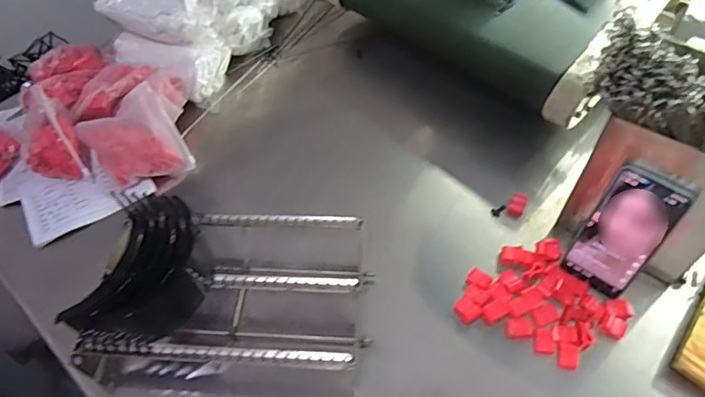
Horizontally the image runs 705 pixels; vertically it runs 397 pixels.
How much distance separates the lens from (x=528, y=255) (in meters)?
0.629

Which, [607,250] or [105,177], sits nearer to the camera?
[607,250]

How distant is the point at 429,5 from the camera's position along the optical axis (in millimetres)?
801

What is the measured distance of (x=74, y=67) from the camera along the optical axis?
2.696 ft

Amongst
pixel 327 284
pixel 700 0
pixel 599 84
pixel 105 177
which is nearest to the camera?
pixel 599 84

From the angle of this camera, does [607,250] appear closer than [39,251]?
Yes

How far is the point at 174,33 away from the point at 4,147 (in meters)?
0.305

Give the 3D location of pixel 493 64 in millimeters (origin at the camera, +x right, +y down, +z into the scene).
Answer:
(210, -199, 747)

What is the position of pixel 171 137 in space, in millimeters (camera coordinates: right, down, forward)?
(-276, -93, 748)

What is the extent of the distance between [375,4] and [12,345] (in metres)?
1.204

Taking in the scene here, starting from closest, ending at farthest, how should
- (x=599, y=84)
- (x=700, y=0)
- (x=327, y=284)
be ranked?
(x=599, y=84) < (x=327, y=284) < (x=700, y=0)

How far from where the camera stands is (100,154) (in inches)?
28.30

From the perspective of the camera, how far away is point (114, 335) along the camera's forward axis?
20.45 inches

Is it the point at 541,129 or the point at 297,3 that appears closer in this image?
the point at 541,129

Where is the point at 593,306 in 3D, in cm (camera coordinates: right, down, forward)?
(28.4, 12.8, 58.7)

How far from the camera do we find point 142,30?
0.769m

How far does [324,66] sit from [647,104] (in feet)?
1.872

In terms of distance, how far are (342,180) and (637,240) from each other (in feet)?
1.320

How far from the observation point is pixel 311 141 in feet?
2.610

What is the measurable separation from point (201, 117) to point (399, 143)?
33.2cm

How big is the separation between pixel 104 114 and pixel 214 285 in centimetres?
35.4

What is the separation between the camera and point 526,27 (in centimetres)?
73.8

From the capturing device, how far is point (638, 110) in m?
0.449
